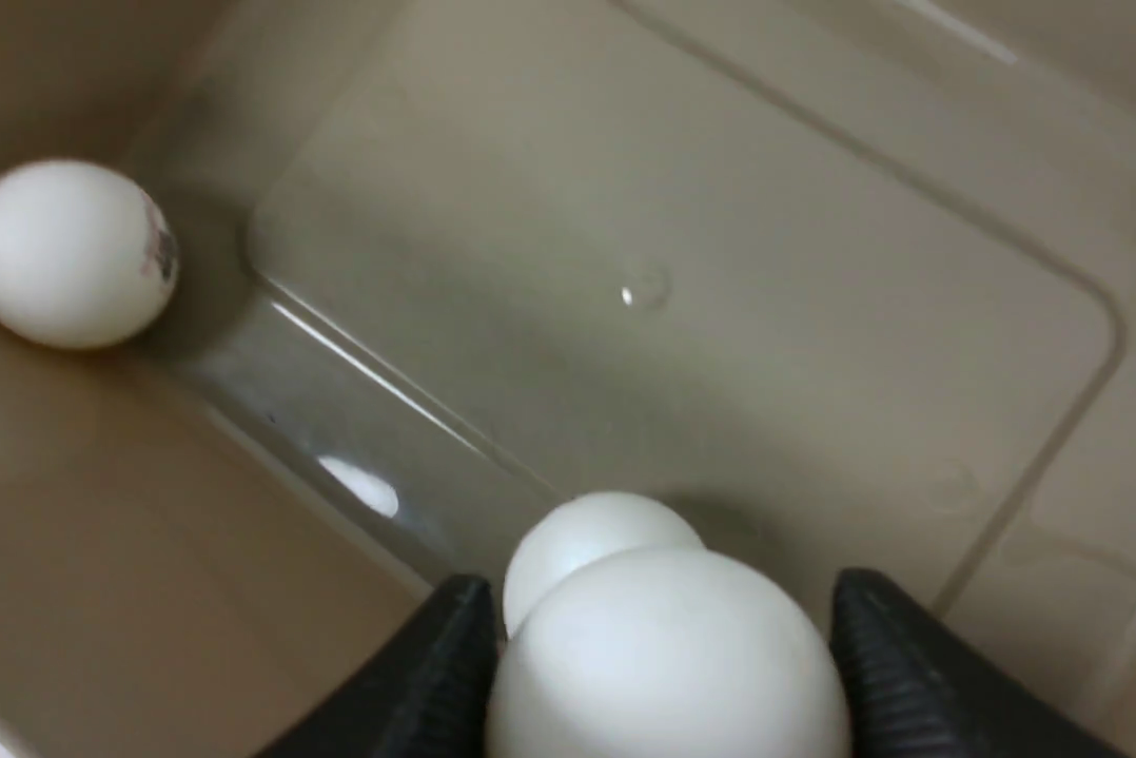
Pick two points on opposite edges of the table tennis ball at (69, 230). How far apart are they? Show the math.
Physical span ≈ 3.9 cm
Opposite edges: (69, 160), (69, 348)
Span in the image = 348 − 160 = 188 px
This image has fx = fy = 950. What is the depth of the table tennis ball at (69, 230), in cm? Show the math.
Depth = focal length × physical span / span in the image = 950 × 3.9 / 188 = 19.7 cm
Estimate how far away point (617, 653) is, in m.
0.093
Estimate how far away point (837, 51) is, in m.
0.228
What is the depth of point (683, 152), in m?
0.232
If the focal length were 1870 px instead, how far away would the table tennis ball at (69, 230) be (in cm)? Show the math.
Depth = focal length × physical span / span in the image = 1870 × 3.9 / 188 = 38.8 cm
